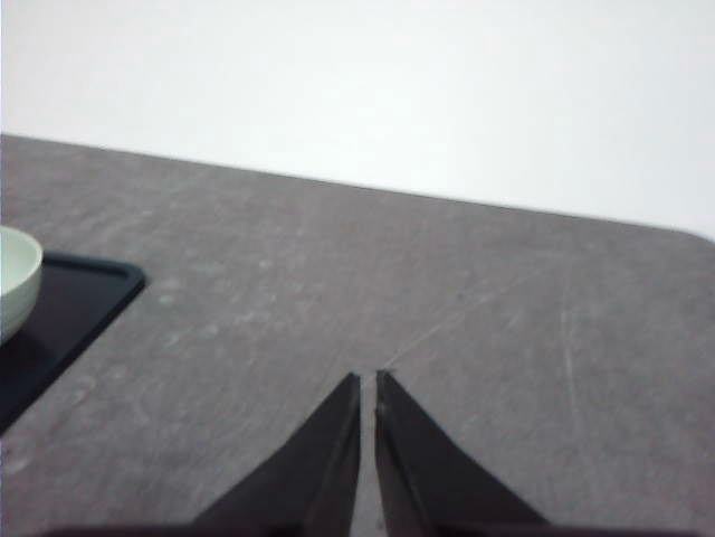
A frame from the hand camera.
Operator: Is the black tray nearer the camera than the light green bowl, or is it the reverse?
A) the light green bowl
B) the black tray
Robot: A
